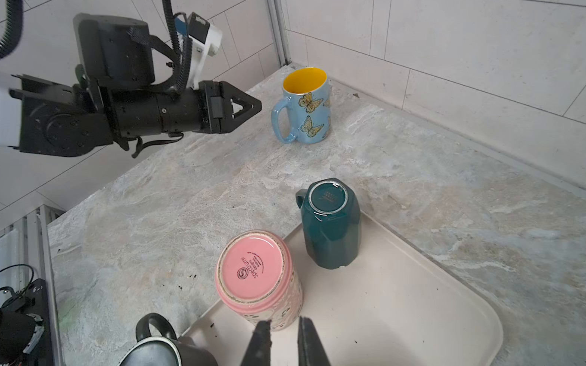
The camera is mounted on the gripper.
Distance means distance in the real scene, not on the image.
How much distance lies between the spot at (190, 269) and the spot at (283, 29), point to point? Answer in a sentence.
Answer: From the spot at (190, 269) to the spot at (283, 29) it is 651 mm.
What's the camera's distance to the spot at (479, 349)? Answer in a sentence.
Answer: The distance from the camera to the spot at (479, 349) is 284 mm.
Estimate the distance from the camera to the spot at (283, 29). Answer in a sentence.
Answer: The range from the camera to the spot at (283, 29) is 732 mm.
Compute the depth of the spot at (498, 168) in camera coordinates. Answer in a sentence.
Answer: Along the camera's viewing axis, the spot at (498, 168) is 423 mm out.
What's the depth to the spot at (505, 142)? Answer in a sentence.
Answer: Relative to the camera, the spot at (505, 142) sits at a depth of 449 mm.
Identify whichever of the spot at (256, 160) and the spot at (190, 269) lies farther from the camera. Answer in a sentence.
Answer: Comparing how far the spot at (256, 160) and the spot at (190, 269) are from the camera, the farther is the spot at (256, 160).
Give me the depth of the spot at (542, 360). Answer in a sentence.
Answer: Along the camera's viewing axis, the spot at (542, 360) is 273 mm out.
